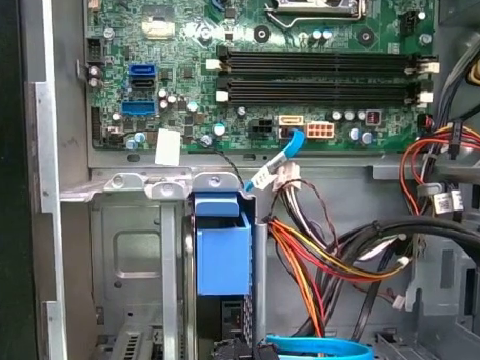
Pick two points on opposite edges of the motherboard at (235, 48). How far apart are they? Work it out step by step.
Physical size ≈ 24.7 cm
Opposite edges: (86, 48), (432, 48)
Size in the image = 432 - 86 = 346 px
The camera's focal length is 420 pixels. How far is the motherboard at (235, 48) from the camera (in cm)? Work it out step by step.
Distance from the camera = focal length × physical size / size in the image = 420 × 24.7 / 346 = 30.0 cm
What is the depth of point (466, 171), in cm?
26.0
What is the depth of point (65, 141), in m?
0.248
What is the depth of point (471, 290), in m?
0.274
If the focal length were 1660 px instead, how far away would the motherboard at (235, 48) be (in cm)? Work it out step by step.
Distance from the camera = focal length × physical size / size in the image = 1660 × 24.7 / 346 = 118.5 cm
